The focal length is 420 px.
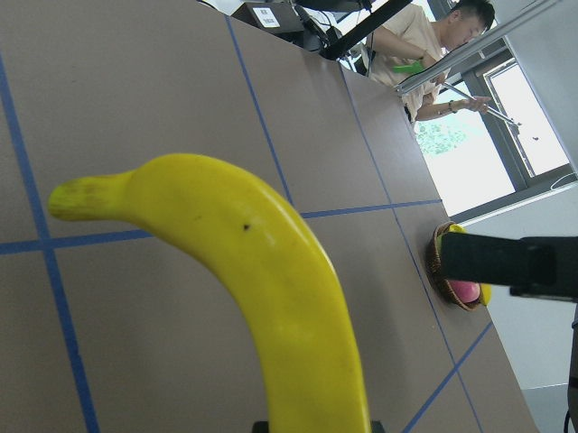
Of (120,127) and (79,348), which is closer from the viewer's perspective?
(79,348)

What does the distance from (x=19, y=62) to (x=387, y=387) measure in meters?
0.699

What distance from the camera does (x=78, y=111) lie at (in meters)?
0.457

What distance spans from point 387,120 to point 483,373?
2.391 feet

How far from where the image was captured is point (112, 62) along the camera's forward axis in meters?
0.519

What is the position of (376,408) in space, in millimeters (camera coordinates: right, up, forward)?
(140, -306, 674)

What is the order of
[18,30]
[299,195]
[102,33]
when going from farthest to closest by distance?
[299,195], [102,33], [18,30]

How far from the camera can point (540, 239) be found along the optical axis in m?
0.215

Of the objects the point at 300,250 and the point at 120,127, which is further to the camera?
the point at 120,127

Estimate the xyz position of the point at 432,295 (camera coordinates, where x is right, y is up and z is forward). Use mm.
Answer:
(344, -186, 1007)

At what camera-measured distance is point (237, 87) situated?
70.4cm

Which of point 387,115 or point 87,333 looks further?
point 387,115

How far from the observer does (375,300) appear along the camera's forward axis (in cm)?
79.4

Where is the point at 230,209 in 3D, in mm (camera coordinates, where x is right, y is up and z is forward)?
(-21, 3, 154)

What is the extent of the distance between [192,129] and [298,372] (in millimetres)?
501

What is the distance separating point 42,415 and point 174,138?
0.346 metres

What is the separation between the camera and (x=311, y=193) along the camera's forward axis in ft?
2.495

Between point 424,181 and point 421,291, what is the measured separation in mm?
430

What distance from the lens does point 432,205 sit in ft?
4.101

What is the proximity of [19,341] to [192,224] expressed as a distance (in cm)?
27.6

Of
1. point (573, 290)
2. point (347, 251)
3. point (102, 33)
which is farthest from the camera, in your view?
point (347, 251)

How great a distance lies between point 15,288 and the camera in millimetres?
351

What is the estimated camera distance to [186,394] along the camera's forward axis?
434 mm
